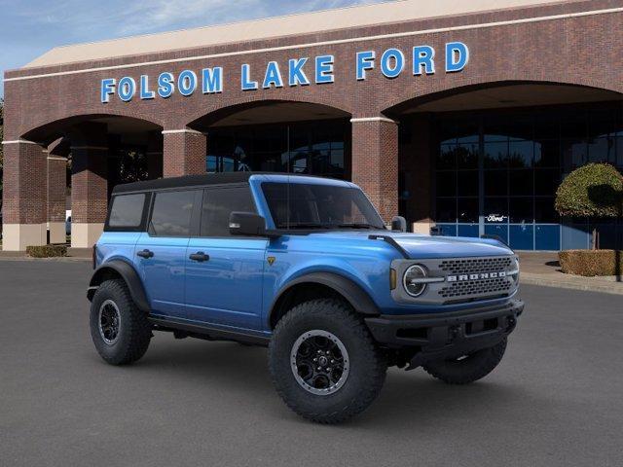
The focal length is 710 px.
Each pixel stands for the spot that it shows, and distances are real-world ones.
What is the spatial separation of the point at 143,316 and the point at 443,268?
3.56 metres

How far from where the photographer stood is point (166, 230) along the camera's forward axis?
7555mm

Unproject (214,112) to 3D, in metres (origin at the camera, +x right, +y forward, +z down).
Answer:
(-4.08, 30.05, -5.10)

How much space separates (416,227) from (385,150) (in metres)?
9.31

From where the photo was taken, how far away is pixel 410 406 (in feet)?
20.5

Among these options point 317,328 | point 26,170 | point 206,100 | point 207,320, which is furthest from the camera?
point 26,170

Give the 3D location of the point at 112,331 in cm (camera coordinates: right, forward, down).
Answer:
(-221, 791, 108)

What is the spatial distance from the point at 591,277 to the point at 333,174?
19901mm

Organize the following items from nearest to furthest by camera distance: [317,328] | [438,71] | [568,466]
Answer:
[568,466] → [317,328] → [438,71]

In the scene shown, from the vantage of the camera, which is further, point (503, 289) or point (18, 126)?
point (18, 126)

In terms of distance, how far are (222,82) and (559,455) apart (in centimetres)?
2642

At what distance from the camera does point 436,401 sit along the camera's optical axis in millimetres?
6422

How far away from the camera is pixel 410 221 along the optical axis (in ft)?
117

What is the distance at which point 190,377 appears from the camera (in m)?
7.36

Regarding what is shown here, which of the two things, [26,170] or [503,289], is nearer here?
[503,289]

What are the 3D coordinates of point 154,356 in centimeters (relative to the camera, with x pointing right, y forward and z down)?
(-187, 848, 146)

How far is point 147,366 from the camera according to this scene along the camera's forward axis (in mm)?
7926

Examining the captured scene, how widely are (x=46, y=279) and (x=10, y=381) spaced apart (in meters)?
13.0

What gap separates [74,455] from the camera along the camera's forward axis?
4.87 meters

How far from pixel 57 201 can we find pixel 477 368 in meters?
37.8

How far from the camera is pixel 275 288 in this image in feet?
20.2

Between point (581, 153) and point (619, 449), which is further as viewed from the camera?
point (581, 153)

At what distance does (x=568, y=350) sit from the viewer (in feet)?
29.7
